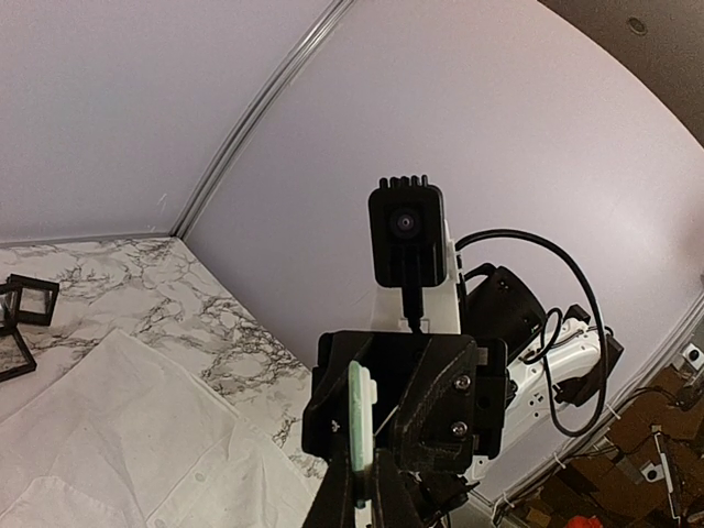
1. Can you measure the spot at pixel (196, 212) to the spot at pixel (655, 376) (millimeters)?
1110
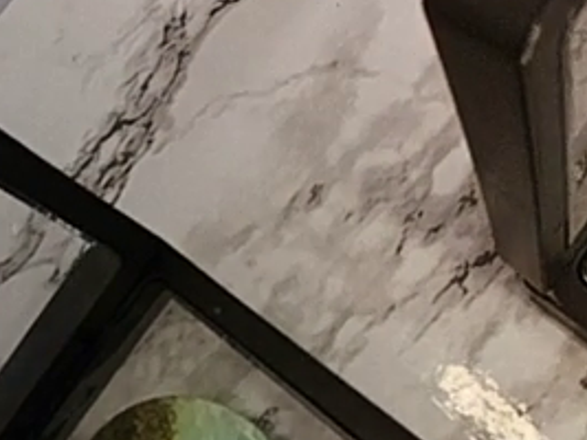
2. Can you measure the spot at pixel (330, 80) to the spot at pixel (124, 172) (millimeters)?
50
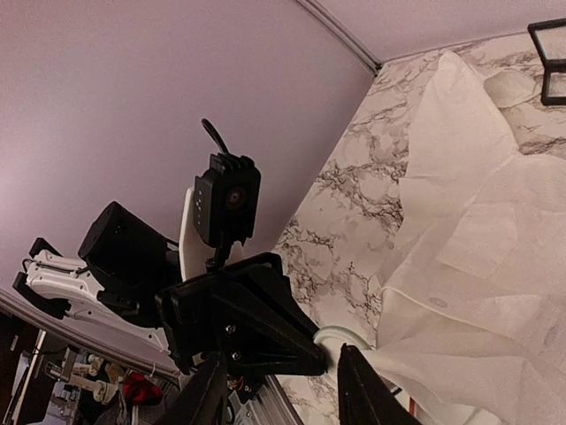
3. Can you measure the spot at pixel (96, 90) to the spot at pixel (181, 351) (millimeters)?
592
